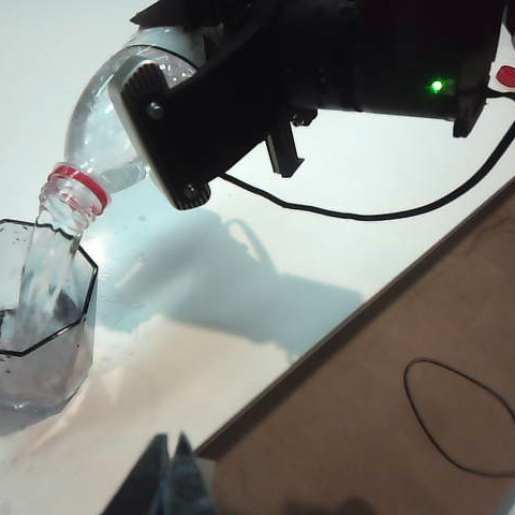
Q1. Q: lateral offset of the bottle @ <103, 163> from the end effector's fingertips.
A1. 2.0 inches to the left.

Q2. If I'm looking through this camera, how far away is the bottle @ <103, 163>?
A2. Around 9.8 inches.

